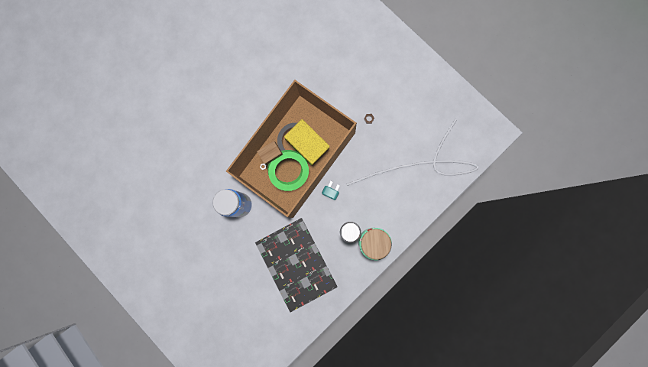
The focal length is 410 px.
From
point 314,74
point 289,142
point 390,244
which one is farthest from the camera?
point 314,74

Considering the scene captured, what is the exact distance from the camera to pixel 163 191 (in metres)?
1.187

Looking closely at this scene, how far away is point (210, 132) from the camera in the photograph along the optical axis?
47.17 inches

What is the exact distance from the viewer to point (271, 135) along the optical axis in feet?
3.890

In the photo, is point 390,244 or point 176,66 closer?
point 390,244

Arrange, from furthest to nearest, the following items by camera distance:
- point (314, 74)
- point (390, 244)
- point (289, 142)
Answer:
point (314, 74)
point (289, 142)
point (390, 244)

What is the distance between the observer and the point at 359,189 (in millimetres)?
1161

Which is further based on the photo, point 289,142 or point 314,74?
point 314,74

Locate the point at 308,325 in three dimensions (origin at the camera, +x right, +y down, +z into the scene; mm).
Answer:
(-43, 389, 1130)

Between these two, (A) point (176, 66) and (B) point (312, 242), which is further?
(A) point (176, 66)

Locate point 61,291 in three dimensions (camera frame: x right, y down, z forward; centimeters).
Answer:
(-133.7, 55.1, 209.6)

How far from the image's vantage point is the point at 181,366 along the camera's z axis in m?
1.134

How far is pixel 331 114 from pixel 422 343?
68.3cm

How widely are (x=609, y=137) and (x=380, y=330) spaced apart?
1.518 meters

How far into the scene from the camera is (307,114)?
46.74 inches

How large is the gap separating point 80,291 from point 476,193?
2059 mm

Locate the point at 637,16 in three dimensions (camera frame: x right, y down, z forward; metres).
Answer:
(1.604, -0.854, 2.102)

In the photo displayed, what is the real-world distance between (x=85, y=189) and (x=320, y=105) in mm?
724

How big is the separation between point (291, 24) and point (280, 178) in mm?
462

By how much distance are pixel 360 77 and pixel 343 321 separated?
50.45 inches

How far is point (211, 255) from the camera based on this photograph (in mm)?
1161

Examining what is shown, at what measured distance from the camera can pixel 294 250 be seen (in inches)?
44.83

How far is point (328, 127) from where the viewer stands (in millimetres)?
1180
